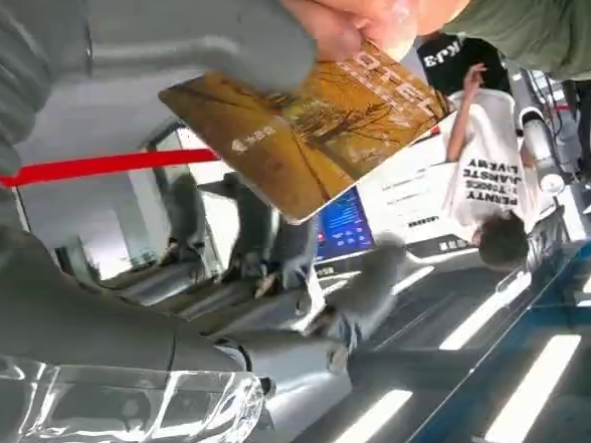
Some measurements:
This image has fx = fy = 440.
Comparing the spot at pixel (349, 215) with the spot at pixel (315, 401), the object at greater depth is the spot at pixel (349, 215).
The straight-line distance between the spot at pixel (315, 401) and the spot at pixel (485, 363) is 1.34 meters.
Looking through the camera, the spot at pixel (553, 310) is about 3.42 meters away.
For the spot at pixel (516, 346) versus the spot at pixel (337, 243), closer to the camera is the spot at pixel (516, 346).
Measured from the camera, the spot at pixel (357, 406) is 3.40 meters away.
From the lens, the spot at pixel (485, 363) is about 3.02 meters away.
